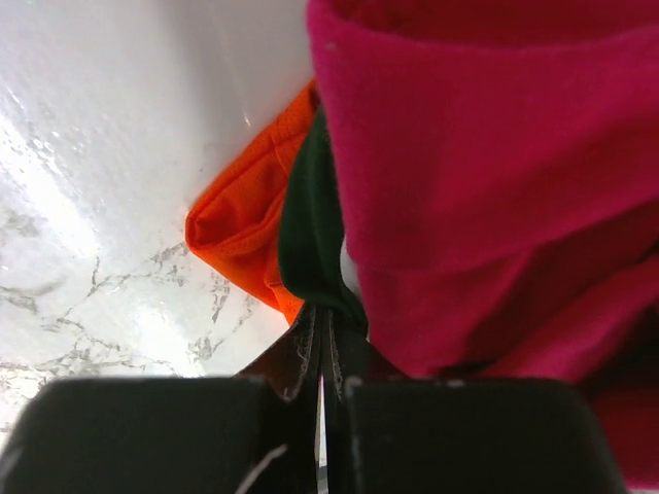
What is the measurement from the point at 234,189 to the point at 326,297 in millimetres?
47

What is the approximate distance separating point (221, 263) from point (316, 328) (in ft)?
0.17

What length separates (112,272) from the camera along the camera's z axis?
13.8 cm

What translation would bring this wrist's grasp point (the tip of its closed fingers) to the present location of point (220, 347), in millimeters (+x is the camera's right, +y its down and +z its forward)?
(-45, 23, 28)

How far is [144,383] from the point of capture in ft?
0.11

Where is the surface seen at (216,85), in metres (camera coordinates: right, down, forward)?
(-0.032, -0.047, 0.115)

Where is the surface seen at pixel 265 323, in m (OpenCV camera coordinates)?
(-0.028, 0.034, 0.179)

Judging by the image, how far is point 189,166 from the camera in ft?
0.41

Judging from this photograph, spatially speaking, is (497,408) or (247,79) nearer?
(497,408)

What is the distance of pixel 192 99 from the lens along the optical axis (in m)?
0.12

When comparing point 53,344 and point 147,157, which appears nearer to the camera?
point 147,157

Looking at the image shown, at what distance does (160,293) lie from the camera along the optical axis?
15.0 cm

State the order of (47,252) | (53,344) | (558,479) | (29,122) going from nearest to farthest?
(558,479), (29,122), (47,252), (53,344)

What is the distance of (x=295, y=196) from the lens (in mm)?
127

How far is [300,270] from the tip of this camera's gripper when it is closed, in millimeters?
22

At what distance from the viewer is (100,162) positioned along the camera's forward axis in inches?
4.56

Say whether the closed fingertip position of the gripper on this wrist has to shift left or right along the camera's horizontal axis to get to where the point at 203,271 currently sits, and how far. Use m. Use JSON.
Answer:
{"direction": "left", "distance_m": 0.045}

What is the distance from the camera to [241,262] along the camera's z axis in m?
0.14

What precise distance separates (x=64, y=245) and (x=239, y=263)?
55 mm

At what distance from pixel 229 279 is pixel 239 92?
67mm

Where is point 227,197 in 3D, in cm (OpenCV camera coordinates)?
(-3.3, -1.7, 13.4)

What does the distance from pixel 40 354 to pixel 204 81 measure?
116mm

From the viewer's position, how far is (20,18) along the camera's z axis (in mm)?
92

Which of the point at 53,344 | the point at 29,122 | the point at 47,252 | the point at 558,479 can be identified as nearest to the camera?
the point at 558,479

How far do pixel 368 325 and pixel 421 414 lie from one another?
90 millimetres

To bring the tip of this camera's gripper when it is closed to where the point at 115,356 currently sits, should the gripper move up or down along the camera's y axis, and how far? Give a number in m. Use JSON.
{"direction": "down", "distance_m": 0.023}

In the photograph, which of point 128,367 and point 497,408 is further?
point 128,367
